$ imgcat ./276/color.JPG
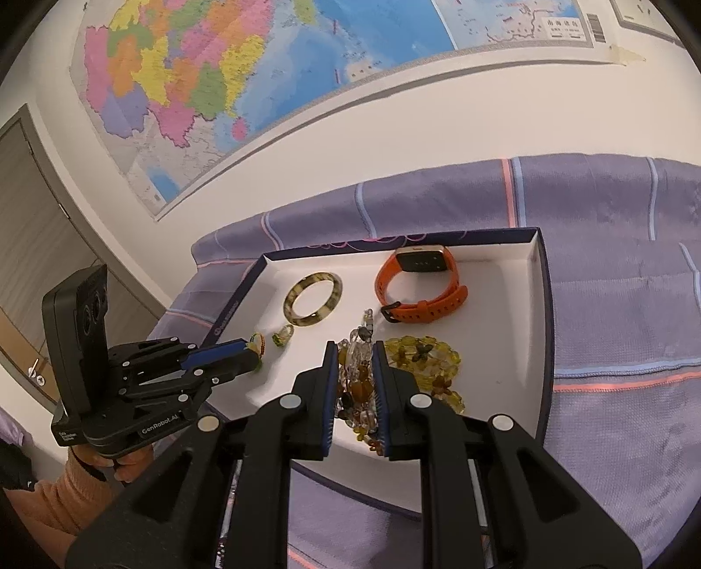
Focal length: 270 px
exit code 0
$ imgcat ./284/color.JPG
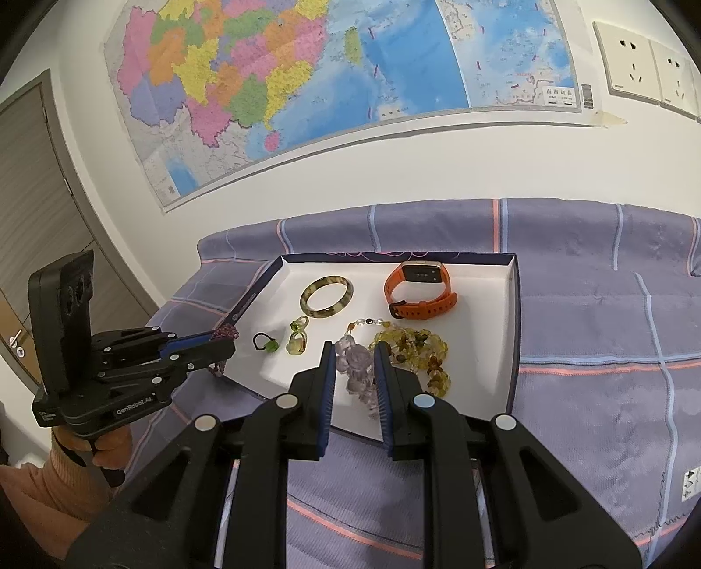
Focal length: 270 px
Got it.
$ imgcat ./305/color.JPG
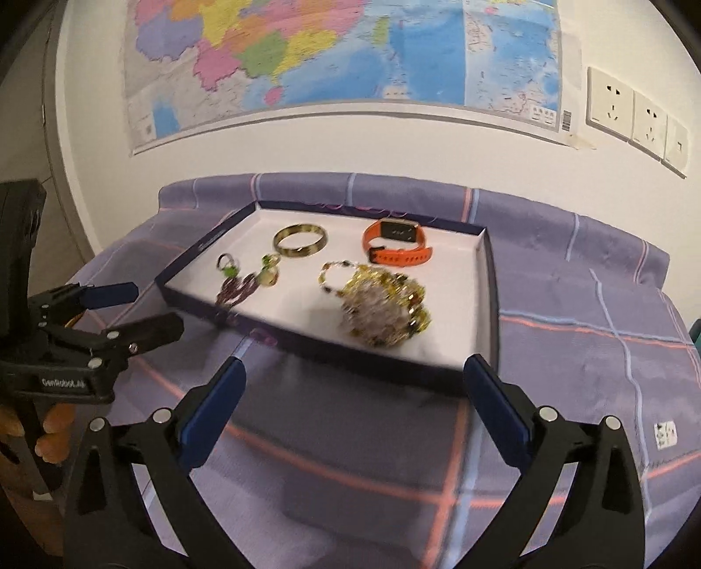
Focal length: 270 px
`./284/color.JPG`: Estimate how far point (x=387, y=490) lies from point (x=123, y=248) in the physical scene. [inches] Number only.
61.5
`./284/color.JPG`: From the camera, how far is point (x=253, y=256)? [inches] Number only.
19.6
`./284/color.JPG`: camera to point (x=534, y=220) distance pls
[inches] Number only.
10.0
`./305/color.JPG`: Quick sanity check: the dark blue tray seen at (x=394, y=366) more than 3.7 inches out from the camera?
Yes
